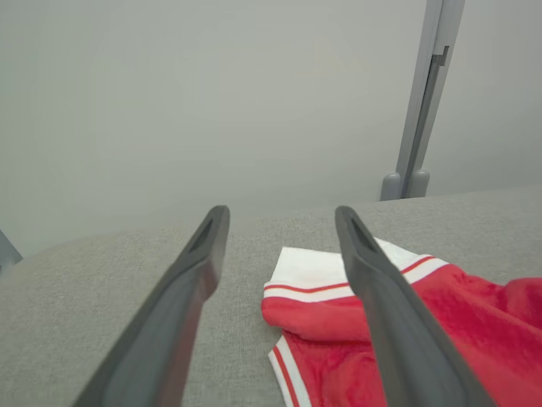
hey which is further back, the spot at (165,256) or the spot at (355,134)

the spot at (355,134)

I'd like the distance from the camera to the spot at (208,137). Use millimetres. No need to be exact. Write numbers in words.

five hundred forty-three millimetres

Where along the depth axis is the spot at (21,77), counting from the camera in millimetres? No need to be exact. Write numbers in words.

four hundred seventy-three millimetres

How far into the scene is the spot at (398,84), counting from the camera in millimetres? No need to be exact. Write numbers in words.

four hundred ninety-one millimetres

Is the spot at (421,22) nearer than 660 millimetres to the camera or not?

yes

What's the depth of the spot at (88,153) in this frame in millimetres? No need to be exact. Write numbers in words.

five hundred fifty-seven millimetres

